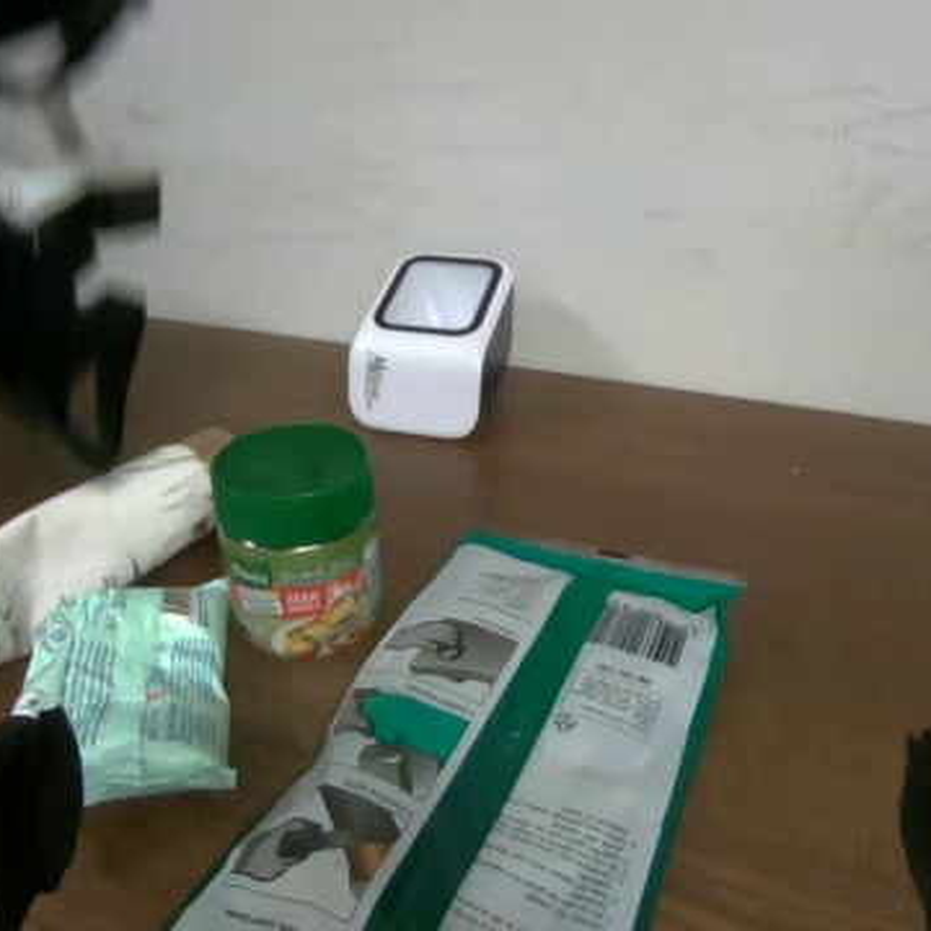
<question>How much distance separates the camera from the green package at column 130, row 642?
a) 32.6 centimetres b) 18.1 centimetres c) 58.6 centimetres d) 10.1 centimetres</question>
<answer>a)</answer>
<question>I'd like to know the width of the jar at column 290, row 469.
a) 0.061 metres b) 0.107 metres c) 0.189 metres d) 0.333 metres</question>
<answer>a)</answer>
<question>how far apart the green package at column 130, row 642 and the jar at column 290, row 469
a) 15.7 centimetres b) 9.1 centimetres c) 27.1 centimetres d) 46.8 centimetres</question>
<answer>b)</answer>
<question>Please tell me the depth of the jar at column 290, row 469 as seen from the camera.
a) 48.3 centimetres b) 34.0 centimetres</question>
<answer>b)</answer>
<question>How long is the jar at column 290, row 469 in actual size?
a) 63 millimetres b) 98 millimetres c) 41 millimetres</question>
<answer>b)</answer>
